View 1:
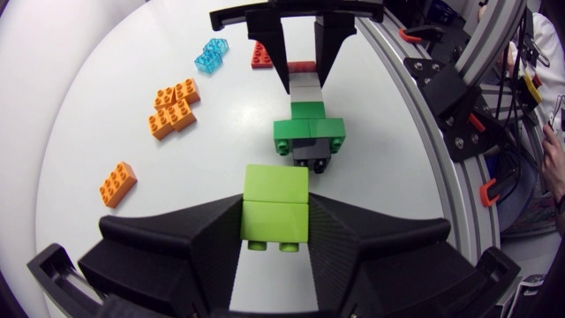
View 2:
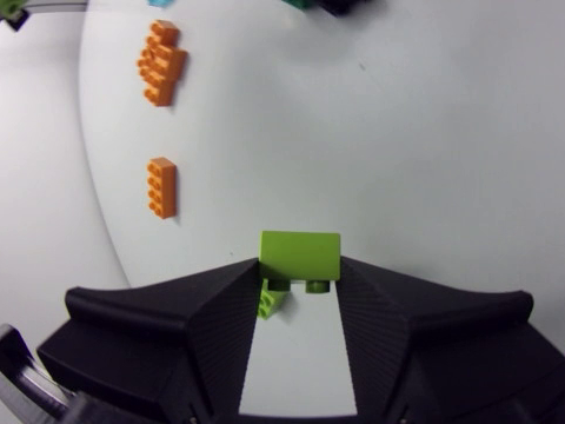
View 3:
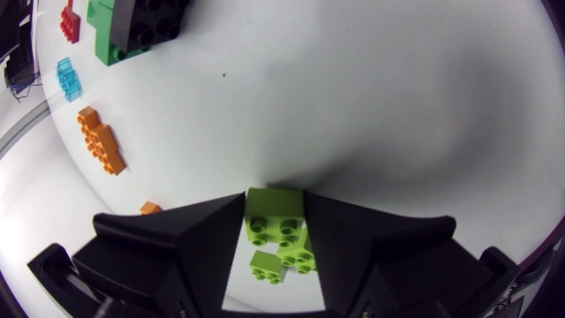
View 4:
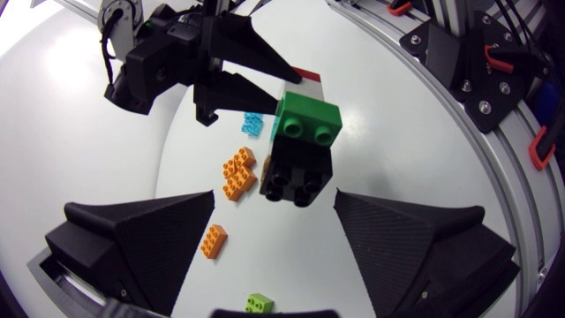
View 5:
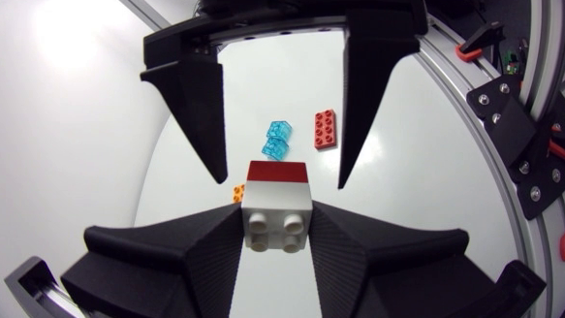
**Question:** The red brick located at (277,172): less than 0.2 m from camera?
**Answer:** Yes

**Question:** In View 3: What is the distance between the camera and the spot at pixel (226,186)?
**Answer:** Approx. 0.136 m

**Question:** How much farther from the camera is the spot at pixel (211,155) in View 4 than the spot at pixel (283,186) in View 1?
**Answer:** 0.377 m

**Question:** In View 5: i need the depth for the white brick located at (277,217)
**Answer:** Approx. 0.099 m

